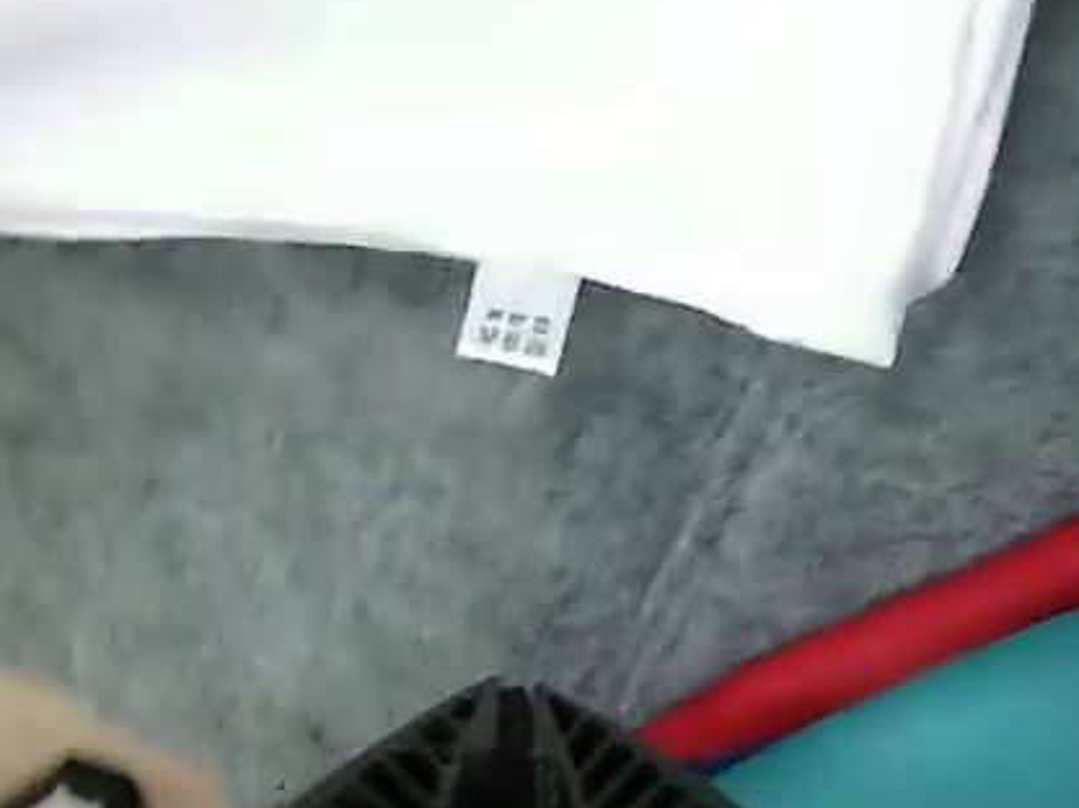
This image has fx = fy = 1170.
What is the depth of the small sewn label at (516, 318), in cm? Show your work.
Physical size ≈ 1.6 cm
Edge pixels: (505, 365), (530, 267)
Size in the image = √((530 - 505)² + (365 - 267)²) = 101 px
Distance = focal length × physical size / size in the image = 1170 × 1.6 / 101 = 18.5 cm
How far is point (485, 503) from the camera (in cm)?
19.9
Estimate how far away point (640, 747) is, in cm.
11.8
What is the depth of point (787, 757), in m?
0.174
